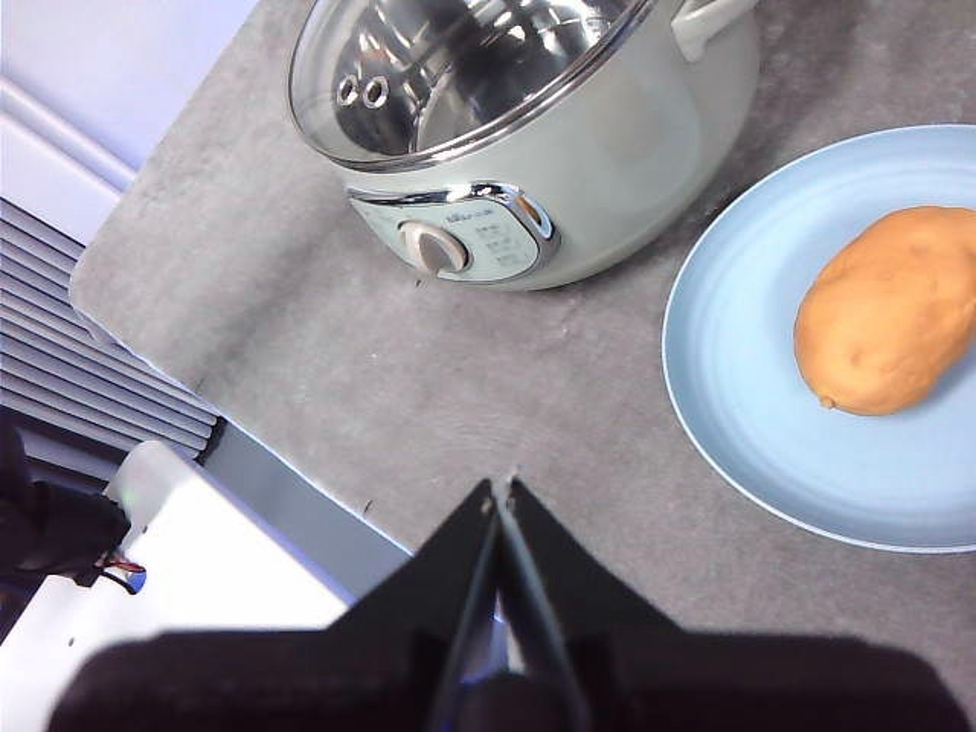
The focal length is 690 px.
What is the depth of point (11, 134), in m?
1.19
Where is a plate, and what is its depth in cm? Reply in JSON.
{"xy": [870, 481], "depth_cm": 29.0}
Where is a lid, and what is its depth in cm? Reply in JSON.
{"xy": [401, 84], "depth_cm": 44.4}
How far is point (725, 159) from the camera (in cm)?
37.0
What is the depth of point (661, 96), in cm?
31.3
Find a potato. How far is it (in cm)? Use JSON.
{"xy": [886, 319], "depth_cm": 26.5}
